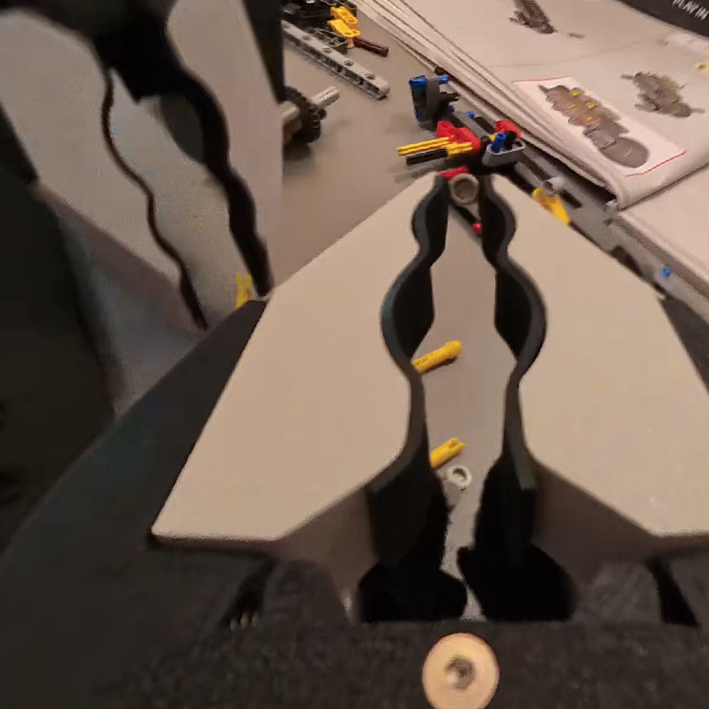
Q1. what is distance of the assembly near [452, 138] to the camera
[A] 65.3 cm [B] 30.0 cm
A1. [B]

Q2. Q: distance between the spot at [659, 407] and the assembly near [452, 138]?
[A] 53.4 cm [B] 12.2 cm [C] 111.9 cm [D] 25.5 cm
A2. [D]

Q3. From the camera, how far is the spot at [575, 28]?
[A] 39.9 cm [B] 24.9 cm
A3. [A]

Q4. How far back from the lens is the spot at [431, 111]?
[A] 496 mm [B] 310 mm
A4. [B]

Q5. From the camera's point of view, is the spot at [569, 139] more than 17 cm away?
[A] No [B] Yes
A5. [B]

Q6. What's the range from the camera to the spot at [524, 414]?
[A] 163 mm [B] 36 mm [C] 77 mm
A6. [C]

